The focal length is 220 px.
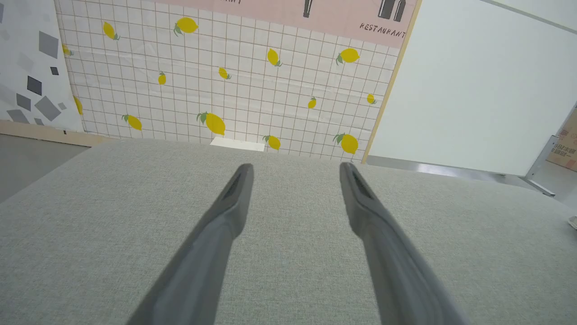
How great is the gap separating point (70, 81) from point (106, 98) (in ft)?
0.475

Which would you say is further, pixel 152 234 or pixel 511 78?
pixel 511 78

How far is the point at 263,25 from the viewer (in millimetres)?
786

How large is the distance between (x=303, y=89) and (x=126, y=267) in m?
0.810

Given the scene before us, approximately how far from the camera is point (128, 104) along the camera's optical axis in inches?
35.92

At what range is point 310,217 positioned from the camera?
0.989ft

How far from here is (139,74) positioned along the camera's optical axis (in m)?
0.856

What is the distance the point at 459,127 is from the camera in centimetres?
114.4

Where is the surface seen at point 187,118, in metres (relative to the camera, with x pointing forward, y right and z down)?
(0.946, -0.424, -0.155)

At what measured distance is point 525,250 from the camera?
305 millimetres

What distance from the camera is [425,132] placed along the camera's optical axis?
115.4cm

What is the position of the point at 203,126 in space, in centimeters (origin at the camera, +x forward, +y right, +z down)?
(96.3, -36.0, -12.4)

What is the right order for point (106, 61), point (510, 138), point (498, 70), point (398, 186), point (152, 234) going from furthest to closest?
1. point (510, 138)
2. point (498, 70)
3. point (106, 61)
4. point (398, 186)
5. point (152, 234)

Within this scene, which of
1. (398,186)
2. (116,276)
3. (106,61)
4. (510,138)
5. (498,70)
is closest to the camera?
(116,276)

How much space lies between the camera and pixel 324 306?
20.4 cm

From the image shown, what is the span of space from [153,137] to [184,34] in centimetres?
46.2

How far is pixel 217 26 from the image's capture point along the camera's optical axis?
0.785 meters

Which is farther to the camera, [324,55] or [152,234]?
[324,55]

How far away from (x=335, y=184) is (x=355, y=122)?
0.639 m

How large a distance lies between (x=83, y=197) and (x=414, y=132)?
1293 mm

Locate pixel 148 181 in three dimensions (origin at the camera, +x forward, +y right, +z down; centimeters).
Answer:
(32.6, -20.5, 3.9)

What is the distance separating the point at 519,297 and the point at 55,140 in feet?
5.125

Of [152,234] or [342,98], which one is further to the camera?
[342,98]
